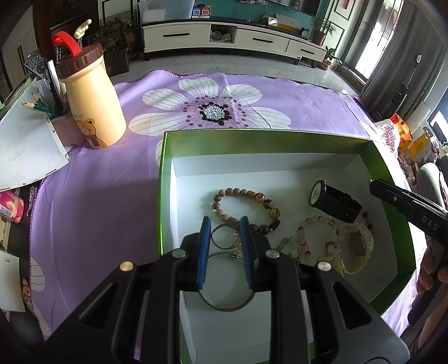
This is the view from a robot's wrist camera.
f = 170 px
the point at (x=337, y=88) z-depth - 1546 mm
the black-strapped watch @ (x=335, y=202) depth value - 157 mm
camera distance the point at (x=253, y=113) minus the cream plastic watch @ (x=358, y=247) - 123 mm
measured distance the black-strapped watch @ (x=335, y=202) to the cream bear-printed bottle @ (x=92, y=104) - 299 mm
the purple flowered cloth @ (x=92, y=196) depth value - 163 mm
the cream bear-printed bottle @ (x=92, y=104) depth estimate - 144 mm
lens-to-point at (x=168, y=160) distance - 137 mm
